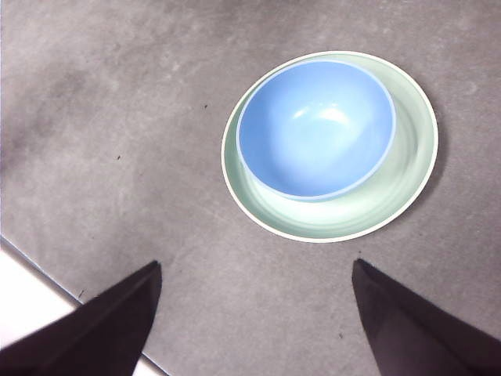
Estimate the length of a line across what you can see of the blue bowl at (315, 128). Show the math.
Real size ≈ 14.2 cm
Edges: (236, 130), (394, 130)
Size in the image = 394 - 236 = 158 px
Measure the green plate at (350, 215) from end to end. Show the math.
Real size ≈ 20.2 cm
Edges: (221, 146), (437, 146)
Size in the image = 437 - 221 = 216 px
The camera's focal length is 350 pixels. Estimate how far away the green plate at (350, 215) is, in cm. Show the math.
Distance = focal length · real size / size in the image = 350 · 20.2 / 216 = 32.7 cm
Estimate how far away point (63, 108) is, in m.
0.484
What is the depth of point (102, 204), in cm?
40.9
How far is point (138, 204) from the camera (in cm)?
39.5
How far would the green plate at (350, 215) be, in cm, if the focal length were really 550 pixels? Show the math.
Distance = focal length · real size / size in the image = 550 · 20.2 / 216 = 51.4 cm
